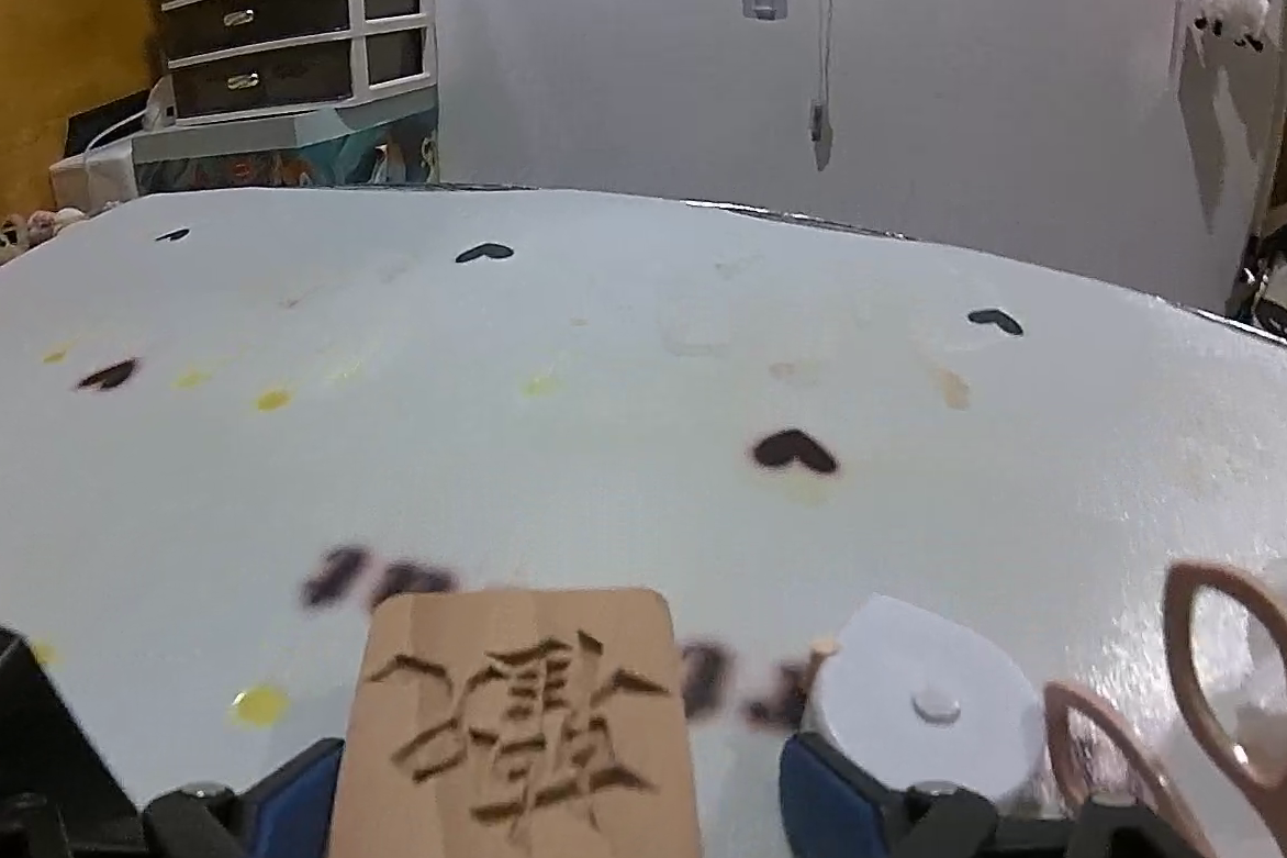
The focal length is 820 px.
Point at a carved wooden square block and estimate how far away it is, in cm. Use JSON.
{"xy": [519, 753], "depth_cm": 14.4}
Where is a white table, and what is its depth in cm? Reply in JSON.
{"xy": [558, 357], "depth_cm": 30.5}
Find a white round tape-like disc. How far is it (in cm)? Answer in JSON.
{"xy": [926, 709], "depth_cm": 14.9}
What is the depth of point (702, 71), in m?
0.894
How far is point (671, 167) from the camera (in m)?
0.984
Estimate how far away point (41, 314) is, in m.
0.391
